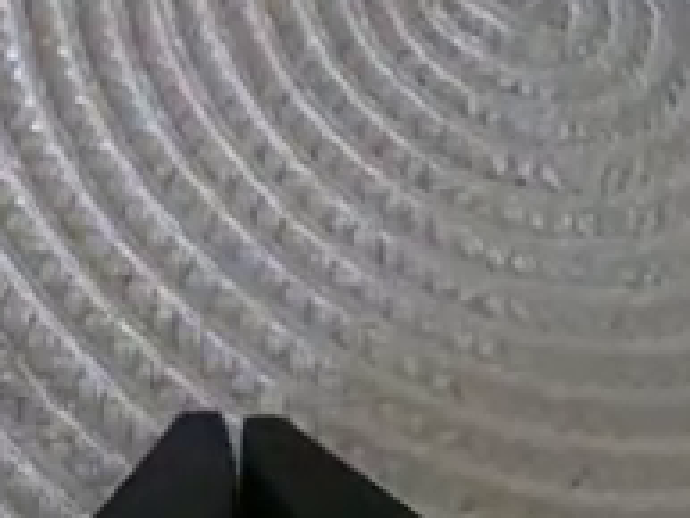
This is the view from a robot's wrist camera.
1. Give me the direct distance from the spot at pixel [605, 501] to the spot at pixel [101, 362]. Report lengths in inches. Digits only.
1.9
2. distance from the spot at pixel [634, 316] to the spot at pixel [26, 419]? Report lengths in inches. Digits only.
2.5
3. Looking at this photo, is the spot at pixel [466, 83] farther from the camera than the spot at pixel [26, 419]? Answer yes or no.
Yes
4. What's the range from the camera to the spot at pixel [101, 362]? Report lengths in inches. Digits only.
3.9
5. How far away does the spot at pixel [116, 405] sit from the point where this was shot? Report lengths in inches. Digits only.
3.9
6. What distance separates the spot at pixel [216, 51] from the spot at pixel [116, 405]? Report lengths in inches. Digits only.
1.5
7. Does the spot at pixel [634, 316] fall at a range of less than 9 in from the camera? Answer yes or no.
Yes
8. What's the depth of the spot at pixel [216, 51] in this frame? Report lengths in inches. Digits only.
4.6
